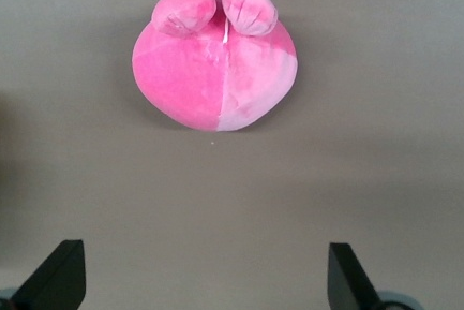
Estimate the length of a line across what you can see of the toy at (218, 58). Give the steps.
Actual span ≈ 18.3 cm
Endpoints: (132, 58), (296, 58)
Apparent span = 296 - 132 = 164 px
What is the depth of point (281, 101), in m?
0.559
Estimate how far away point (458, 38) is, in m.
0.553
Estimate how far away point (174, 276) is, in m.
0.594
